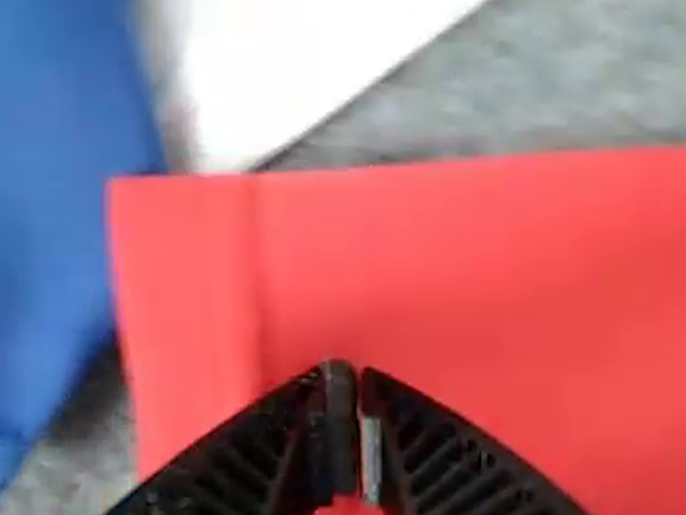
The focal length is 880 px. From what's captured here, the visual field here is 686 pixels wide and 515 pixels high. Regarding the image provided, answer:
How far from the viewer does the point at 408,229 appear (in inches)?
4.95

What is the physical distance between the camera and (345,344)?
0.417ft

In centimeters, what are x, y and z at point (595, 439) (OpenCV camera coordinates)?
(3.8, 2.7, 13.2)

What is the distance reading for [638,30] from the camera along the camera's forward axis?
12.5 cm

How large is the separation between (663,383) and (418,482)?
1.92 inches

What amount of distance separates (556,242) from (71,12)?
0.232ft

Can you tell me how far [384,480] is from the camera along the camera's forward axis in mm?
112

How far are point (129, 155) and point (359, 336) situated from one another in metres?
0.041

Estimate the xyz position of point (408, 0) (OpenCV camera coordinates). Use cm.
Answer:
(0.9, -3.5, 12.1)

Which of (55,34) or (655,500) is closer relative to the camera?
(55,34)

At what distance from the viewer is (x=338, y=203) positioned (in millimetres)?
124

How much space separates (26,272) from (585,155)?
7.6 centimetres

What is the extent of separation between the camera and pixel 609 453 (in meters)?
0.132

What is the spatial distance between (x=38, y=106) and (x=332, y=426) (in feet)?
0.180

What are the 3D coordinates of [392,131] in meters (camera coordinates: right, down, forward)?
(0.007, -0.018, 0.127)

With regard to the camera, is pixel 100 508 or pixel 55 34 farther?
pixel 100 508

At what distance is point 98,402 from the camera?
132 millimetres

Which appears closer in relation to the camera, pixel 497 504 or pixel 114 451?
pixel 497 504

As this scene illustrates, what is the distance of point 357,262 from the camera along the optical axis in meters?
0.126

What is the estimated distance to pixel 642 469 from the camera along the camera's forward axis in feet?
0.434

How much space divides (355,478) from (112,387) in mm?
39
